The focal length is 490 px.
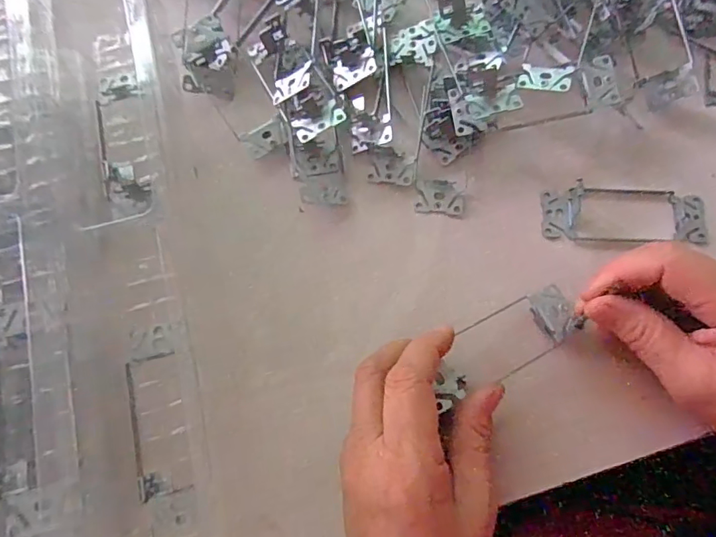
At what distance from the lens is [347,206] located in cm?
33.0

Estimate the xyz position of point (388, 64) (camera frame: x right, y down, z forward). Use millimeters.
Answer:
(22, -141, 332)

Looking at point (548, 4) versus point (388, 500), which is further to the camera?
point (548, 4)

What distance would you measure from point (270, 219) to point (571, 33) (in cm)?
24.2

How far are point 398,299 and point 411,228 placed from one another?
0.049m

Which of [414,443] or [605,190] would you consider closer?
[414,443]

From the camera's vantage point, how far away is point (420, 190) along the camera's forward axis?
0.324m

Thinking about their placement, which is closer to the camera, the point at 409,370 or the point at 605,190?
the point at 409,370

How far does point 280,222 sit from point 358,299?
0.075 metres

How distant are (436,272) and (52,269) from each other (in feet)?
0.699

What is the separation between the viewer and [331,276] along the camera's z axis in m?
0.320

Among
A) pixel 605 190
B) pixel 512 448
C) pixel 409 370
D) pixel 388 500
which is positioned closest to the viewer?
pixel 388 500

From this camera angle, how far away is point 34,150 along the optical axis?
29.2 cm

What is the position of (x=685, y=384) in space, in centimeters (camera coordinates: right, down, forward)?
(16.7, 5.9, 23.2)

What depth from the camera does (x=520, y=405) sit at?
11.33 inches

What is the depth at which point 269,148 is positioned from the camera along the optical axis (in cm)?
33.5

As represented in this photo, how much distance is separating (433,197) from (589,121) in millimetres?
124

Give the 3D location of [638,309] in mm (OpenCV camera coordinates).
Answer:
(148, 22, 242)

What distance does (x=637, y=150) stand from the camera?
1.036 ft

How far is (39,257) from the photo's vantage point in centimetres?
27.1

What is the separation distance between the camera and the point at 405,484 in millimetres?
218

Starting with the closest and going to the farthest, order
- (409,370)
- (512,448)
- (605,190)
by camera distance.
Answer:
1. (409,370)
2. (512,448)
3. (605,190)

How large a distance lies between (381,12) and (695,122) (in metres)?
0.236
